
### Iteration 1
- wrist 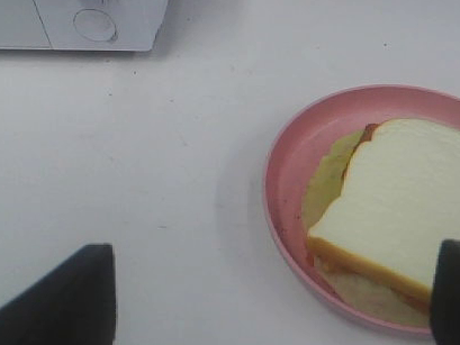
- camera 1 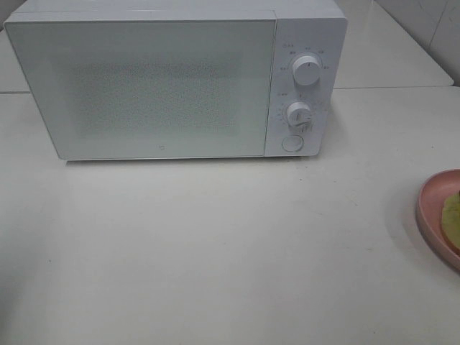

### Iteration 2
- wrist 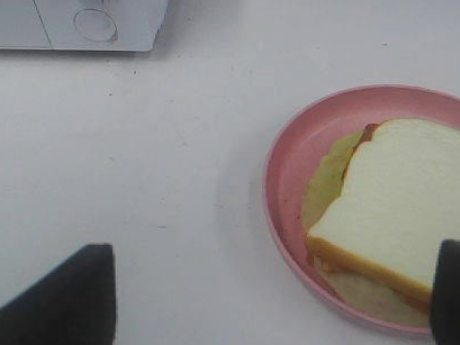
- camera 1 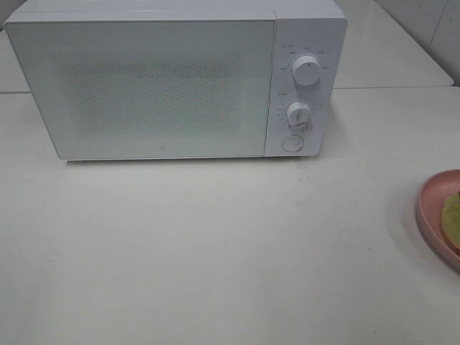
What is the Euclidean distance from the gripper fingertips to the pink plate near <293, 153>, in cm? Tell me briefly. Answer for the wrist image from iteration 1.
32.1cm from the fingertips.
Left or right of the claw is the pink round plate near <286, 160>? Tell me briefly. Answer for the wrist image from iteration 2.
Easy: right.
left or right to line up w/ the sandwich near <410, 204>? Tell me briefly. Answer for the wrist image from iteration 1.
Right, no doubt.
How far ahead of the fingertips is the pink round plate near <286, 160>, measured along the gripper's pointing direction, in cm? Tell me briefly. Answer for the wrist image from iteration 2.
Estimated 29.9cm.
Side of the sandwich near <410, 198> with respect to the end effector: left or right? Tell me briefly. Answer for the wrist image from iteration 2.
My answer: right.
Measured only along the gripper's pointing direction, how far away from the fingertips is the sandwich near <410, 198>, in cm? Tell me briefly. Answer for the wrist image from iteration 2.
About 22.8cm.
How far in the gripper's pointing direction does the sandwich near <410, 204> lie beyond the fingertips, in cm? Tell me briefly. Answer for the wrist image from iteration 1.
Something like 22.4cm.
